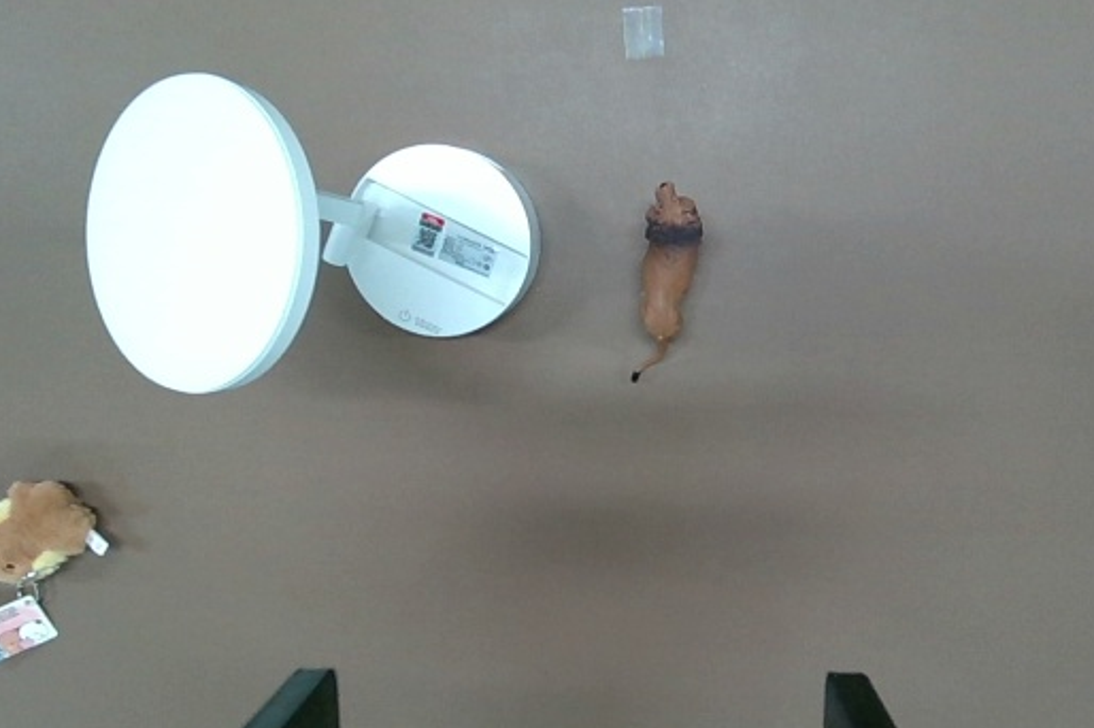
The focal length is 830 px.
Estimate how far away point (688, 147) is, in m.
0.520
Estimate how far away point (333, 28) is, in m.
0.515
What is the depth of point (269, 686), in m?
0.608
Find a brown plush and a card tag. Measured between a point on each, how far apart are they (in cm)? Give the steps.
Brown plush: pixel (37, 528), depth ≈ 55.9 cm
Card tag: pixel (18, 626), depth ≈ 60.3 cm
Difference in the image plane ≈ 9.3 cm
Depth difference = 60.3 − 55.9 = 4.4 cm
Distance = √(difference in the image plane² + depth difference²) = √(9.3² + 4.4²) = 10.3 cm
